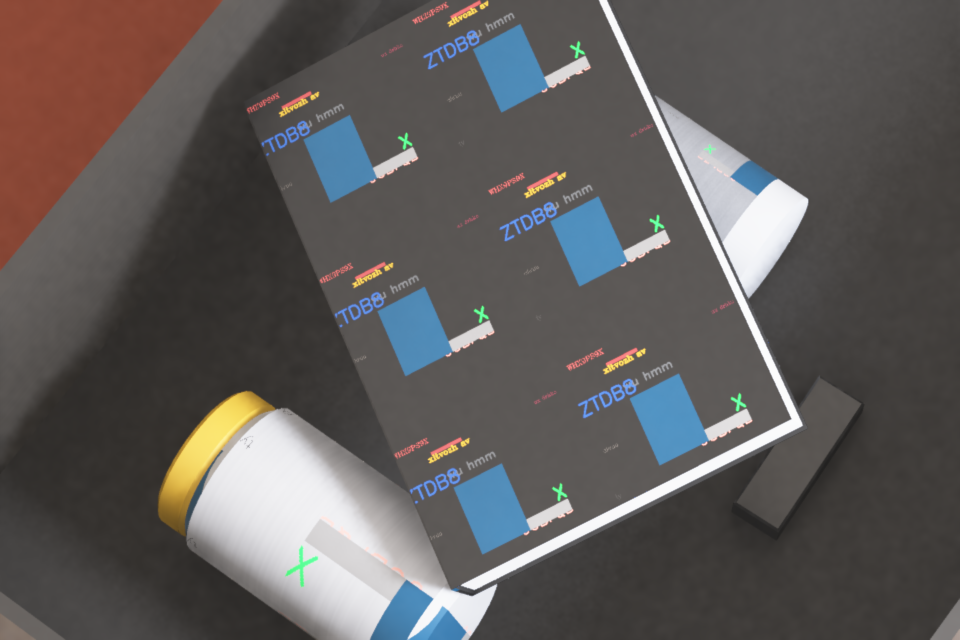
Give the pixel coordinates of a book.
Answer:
[521, 275]

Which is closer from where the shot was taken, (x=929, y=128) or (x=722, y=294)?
(x=722, y=294)

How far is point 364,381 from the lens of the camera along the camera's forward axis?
1.653 m

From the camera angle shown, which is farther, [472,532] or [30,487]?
[30,487]

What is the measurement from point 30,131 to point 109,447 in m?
0.158

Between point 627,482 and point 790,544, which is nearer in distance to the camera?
point 627,482

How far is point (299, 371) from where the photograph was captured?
178.6 centimetres

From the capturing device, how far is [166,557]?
5.770ft

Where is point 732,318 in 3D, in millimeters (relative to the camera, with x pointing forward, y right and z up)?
(1608, 102, 1)

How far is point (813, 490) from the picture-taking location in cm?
176.6

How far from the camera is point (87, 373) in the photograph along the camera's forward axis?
1786 mm

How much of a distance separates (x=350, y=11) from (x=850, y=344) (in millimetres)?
272

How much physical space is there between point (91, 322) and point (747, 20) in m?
0.337

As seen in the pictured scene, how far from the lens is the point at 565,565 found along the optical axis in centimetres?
175.6

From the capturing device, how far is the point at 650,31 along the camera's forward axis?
6.027 ft

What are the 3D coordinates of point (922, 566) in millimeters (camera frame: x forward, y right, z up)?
(1755, 195, -109)

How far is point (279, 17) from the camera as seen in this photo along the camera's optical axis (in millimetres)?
1720

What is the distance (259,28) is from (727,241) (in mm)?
224
